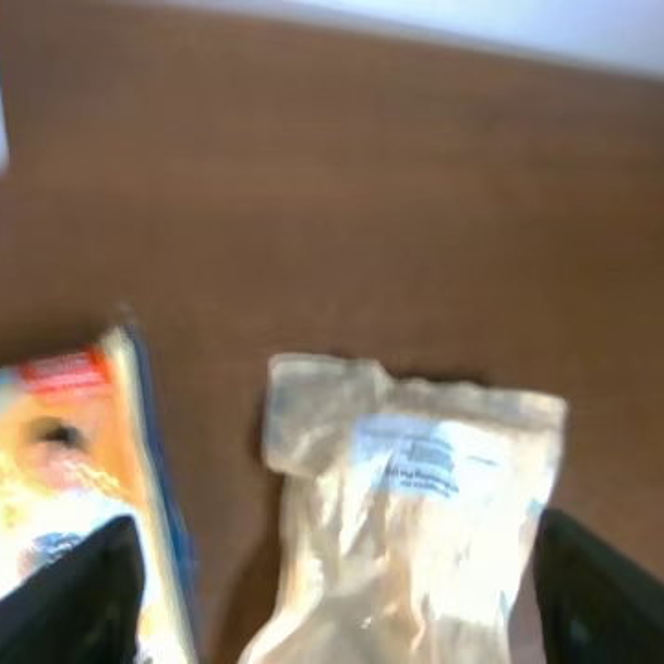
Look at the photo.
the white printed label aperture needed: 3 cm
